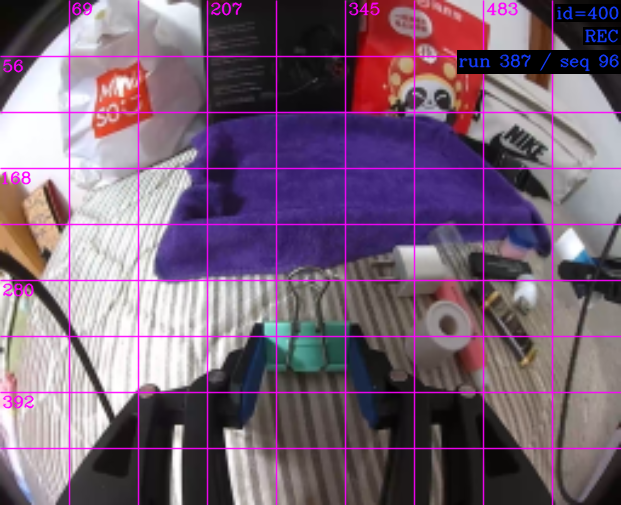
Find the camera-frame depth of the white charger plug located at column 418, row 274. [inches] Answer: 5.1
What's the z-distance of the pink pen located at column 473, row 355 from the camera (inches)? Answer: 4.3
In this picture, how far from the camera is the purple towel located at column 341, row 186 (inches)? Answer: 8.2
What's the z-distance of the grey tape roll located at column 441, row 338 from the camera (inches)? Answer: 3.9
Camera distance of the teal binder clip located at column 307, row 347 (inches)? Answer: 4.2
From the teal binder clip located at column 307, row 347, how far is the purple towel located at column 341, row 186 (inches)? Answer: 6.1
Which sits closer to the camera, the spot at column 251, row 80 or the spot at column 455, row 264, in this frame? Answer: spot at column 455, row 264
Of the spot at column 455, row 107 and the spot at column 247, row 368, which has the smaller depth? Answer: spot at column 247, row 368
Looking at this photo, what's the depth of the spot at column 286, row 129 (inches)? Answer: 10.3
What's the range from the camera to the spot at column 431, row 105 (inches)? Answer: 10.7
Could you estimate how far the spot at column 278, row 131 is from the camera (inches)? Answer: 10.2
